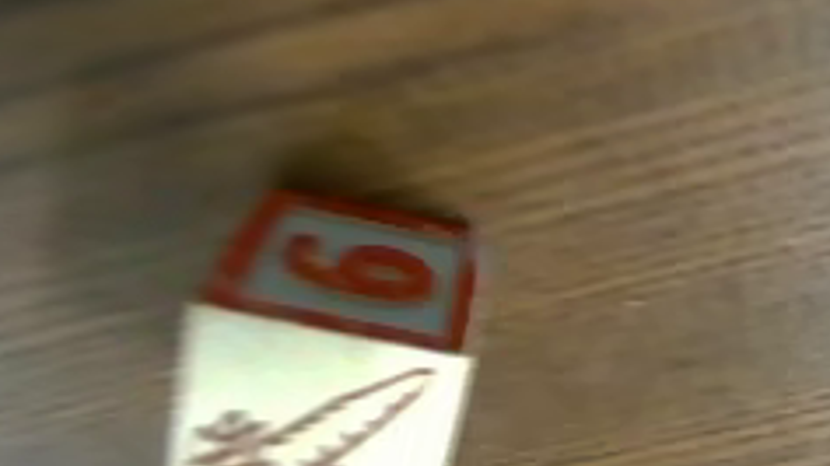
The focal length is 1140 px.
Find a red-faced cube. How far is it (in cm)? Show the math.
Position in the image: (327, 324)
Endpoints: (183, 352), (465, 405)
Size in pixels = sqrt((465 - 183)**2 + (405 - 352)**2) = 287 px
True size ~ 3.1 cm
Distance = focal length * true size / size in pixels = 1140 * 3.1 / 287 = 12.3 cm
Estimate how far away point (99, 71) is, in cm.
14.1
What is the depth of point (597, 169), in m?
0.15
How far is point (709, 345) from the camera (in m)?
0.15
